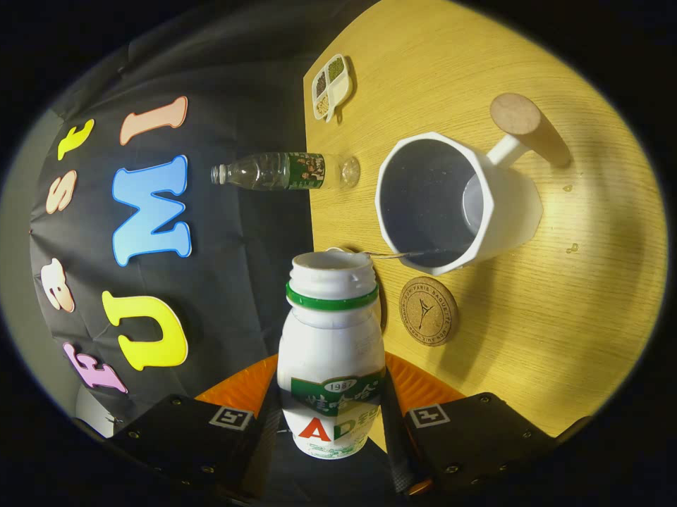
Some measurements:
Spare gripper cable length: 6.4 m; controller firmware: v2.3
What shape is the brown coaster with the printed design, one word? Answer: Round
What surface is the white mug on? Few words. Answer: Light wood-grain tabletop
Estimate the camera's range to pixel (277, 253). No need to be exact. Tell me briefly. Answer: Maybe 63cm.
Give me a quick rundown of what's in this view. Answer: The gripper is holding an open white bottle with a green ring around its neck, next to a large white mug. A clear plastic bottle lies nearby, along with a small divided dish and a coaster. Colorful cutout letters are spread across the black backdrop.
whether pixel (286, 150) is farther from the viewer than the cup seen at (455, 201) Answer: yes
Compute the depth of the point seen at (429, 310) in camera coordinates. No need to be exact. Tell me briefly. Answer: 22cm or so.
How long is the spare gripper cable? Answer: The spare gripper cable is 6.4 m long.
